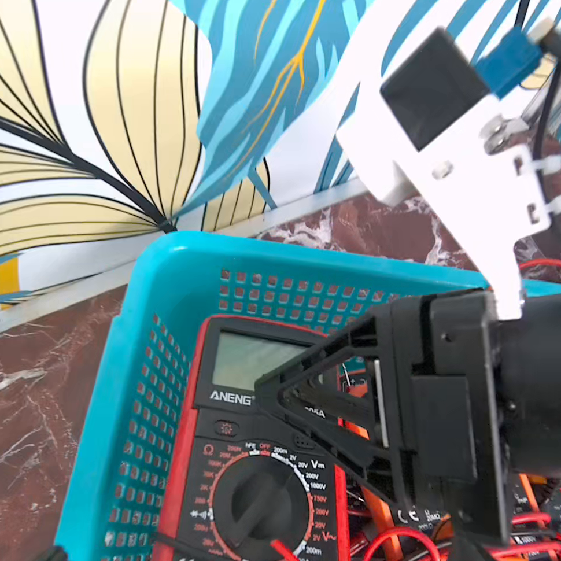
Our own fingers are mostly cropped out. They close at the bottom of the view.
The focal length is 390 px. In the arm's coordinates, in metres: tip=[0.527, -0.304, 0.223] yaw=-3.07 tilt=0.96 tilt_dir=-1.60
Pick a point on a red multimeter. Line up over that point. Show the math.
Red multimeter: at (246, 473)
Going straight down, the gripper lands at: (236, 557)
Error right in the image ≈ 0.004 m
Error up in the image ≈ 0.033 m
Image right, in the arm's axes = (cos(yaw), sin(yaw)) = (cos(-3.07), sin(-3.07)) = (-0.997, -0.072)
Image up, in the arm's axes = (-sin(yaw), cos(yaw)) = (0.072, -0.997)
Move = error right × image right + error up × image up = 0.004 × (-0.997, -0.072) + 0.033 × (0.072, -0.997) = (-0.002, -0.033) m
Target = tip + move = (0.527, -0.304) + (-0.002, -0.033) = (0.525, -0.337) m
Distance to move = √((-0.002)² + (-0.033)²) = 0.033 m
Lined up to begin with (within 0.02 m)? 0.033 ≥ 0.02, so no
